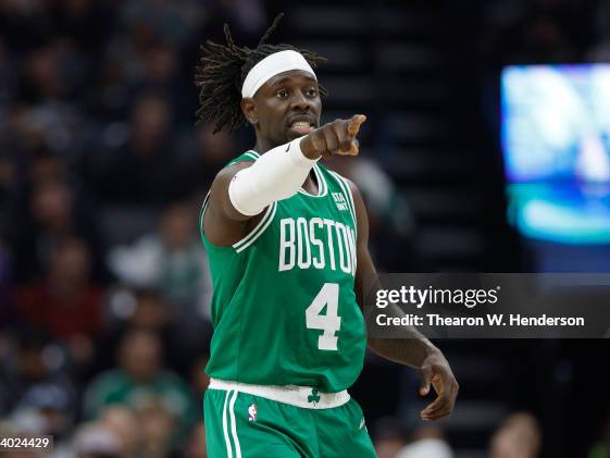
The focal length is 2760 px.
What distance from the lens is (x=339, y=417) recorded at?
10.2 meters

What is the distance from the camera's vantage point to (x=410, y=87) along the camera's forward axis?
26.7 metres

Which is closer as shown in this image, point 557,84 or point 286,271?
point 286,271

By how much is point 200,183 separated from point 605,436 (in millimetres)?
4549

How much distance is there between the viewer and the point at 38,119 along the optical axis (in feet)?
74.8

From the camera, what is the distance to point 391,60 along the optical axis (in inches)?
1061

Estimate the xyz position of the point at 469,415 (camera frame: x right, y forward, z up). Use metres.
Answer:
(1.33, 22.27, -1.50)

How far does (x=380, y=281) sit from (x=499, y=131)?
12.7 meters

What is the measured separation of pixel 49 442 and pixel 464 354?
9.16m

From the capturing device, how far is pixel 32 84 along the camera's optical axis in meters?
23.3

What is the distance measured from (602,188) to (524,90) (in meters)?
1.03

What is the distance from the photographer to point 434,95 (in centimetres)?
2666

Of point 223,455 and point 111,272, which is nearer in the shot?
point 223,455

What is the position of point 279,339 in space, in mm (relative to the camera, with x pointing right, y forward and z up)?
(-91, 10031, -404)

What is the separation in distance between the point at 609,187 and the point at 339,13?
5.56 m

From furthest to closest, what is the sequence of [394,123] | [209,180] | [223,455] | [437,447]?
[394,123] > [209,180] > [437,447] > [223,455]

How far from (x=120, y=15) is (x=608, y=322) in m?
12.2

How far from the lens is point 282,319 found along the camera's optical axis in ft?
33.0

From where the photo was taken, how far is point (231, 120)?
11.5 meters

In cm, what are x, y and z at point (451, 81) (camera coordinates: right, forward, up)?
(142, 2661, 143)

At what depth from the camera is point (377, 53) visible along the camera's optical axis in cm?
2641

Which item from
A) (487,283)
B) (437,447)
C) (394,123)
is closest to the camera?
(487,283)
